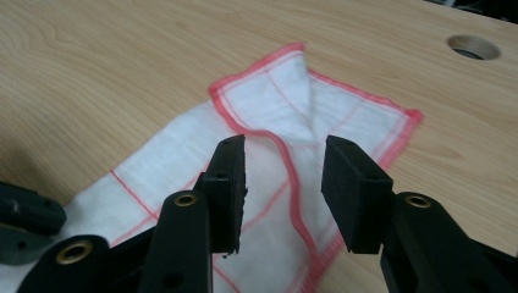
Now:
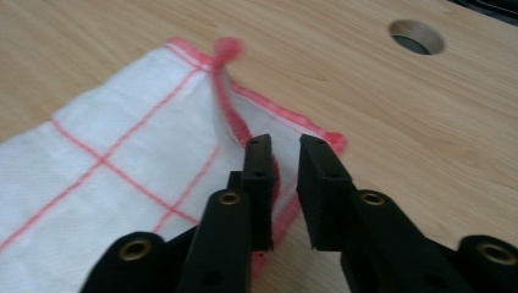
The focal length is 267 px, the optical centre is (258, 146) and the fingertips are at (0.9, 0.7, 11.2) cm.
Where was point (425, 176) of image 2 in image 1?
[493, 144]
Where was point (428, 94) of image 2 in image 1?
[488, 88]
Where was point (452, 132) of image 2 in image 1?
[514, 115]
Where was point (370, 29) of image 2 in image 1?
[431, 43]
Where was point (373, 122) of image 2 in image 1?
[442, 106]
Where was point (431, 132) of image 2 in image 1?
[495, 114]
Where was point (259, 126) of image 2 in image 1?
[353, 105]
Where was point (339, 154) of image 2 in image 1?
[417, 125]
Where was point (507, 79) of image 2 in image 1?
out of view
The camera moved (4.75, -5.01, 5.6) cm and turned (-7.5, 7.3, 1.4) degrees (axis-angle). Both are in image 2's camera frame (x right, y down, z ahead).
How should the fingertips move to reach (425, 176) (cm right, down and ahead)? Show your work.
In image 1: (493, 144)
Lens distortion: small
With the camera's turn undone = (493, 144) rotated by (7.5, -7.3, -1.4) degrees = (440, 106)
Shift in y = 106 - 176 = -70 px
Pixels from centre = 106 - 146 = -40 px
Depth = (focal length * move down - pixels from centre * move ahead) / shift = (267 * (-5.01) - (-40) * 5.6) / (-70) = (-1337.67 - (-224)) / (-70) = -1113.67 / (-70) = 15.9 cm
Right of the camera = (x - centre x) * depth / focal length = (425 - 258) * 15.9 / 267 = 9.9 cm
Down from the camera = (y - centre y) * depth / focal length = (176 - 146) * 15.9 / 267 = 1.8 cm
Offset = (right, down, depth) - fingertips = (9.9, 1.8, 15.9) - (0.9, 0.7, 11.2) = (9.0, 1.1, 4.7) cm
Between the fingers? no
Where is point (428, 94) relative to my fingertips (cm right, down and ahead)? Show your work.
In image 1: (488, 88)
Lens distortion: small
With the camera's turn undone = (488, 88) rotated by (7.5, -7.3, -1.4) degrees = (440, 53)
Shift in y = 53 - 94 = -41 px
Pixels from centre = 53 - 146 = -93 px
Depth = (focal length * move down - pixels from centre * move ahead) / shift = (267 * (-5.01) - (-93) * 5.6) / (-41) = (-1337.67 - (-520.8)) / (-41) = -816.87 / (-41) = 19.9 cm
Right of the camera: about 12.8 cm
Down from the camera: about -3.9 cm
Offset = (right, down, depth) - fingertips = (12.8, -3.9, 19.9) - (0.9, 0.7, 11.2) = (11.9, -4.6, 8.7) cm
Between the fingers? no
